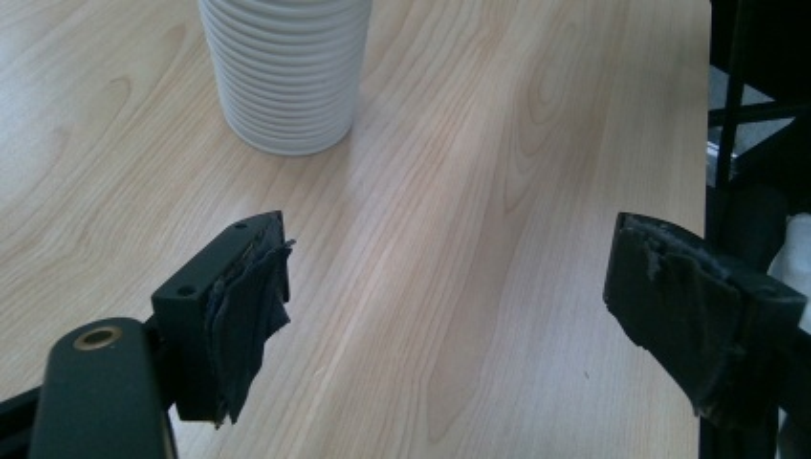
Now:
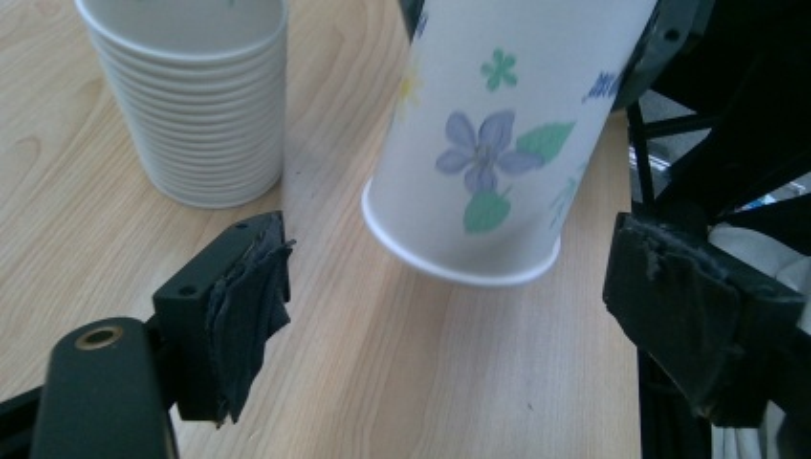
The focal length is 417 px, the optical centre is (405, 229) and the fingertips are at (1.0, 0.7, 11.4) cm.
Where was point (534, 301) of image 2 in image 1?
[596, 272]
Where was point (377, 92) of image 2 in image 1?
[447, 52]
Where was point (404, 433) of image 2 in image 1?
[461, 385]
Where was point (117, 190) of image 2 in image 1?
[198, 131]
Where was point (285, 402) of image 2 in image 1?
[349, 344]
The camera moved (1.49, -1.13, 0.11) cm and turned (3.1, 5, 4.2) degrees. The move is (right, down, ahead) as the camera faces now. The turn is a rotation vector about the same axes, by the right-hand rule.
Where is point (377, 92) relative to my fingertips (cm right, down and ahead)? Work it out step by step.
Same point in image 1: (447, 52)
Lens distortion: small
Without the rotation = (447, 52) rotated by (-3.1, -5, -4.2) degrees = (398, 77)
Parallax in x = 398 - 377 = 21 px
Pixels from centre = 398 - 405 = -7 px
Depth = (focal length * move right - pixels from centre * move ahead) / parallax = (417 * 1.49 - (-7) * 0.11) / 21 = (621.33 - (-0.77)) / 21 = 622.1 / 21 = 29.6 cm
Right of the camera = (x - centre x) * depth / focal length = (377 - 405) * 29.6 / 417 = -2.0 cm
Down from the camera = (y - centre y) * depth / focal length = (92 - 229) * 29.6 / 417 = -9.7 cm
From the fingertips = (right, down, depth) - fingertips = (-2.0, -9.7, 29.6) - (1.0, 0.7, 11.4) = (-3.0, -10.4, 18.2) cm
Is that point where the fingertips would close? no
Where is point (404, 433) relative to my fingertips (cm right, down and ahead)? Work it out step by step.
Same point in image 1: (461, 385)
Lens distortion: small
Without the rotation = (461, 385) rotated by (-3.1, -5, -4.2) degrees = (437, 406)
Parallax in x = 437 - 404 = 33 px
Pixels from centre = 437 - 405 = 32 px
Depth = (focal length * move right - pixels from centre * move ahead) / parallax = (417 * 1.49 - 32 * 0.11) / 33 = (621.33 - 3.52) / 33 = 617.81 / 33 = 18.7 cm
Right of the camera = (x - centre x) * depth / focal length = (404 - 405) * 18.7 / 417 = 0.0 cm
Down from the camera = (y - centre y) * depth / focal length = (433 - 229) * 18.7 / 417 = 9.1 cm
From the fingertips = (right, down, depth) - fingertips = (0.0, 9.1, 18.7) - (1.0, 0.7, 11.4) = (-1.0, 8.4, 7.3) cm
Is that point where the fingertips would close? no
